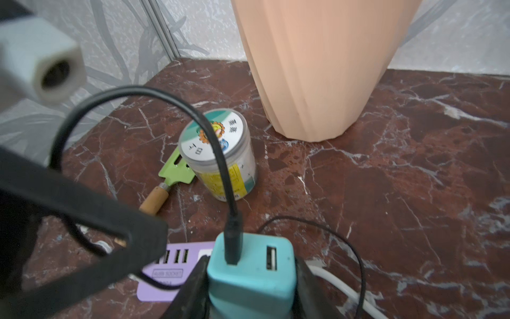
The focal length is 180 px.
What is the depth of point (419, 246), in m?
0.181
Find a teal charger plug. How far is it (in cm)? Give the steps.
Pixel: (252, 288)
Edge pixels: (207, 275), (296, 275)
Span in pixels = 296 - 207 = 89 px
True span ≈ 3.8 cm
Distance = focal length × true span / span in pixels = 180 × 3.8 / 89 = 7.7 cm
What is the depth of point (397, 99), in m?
0.298
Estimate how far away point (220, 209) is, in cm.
24.7
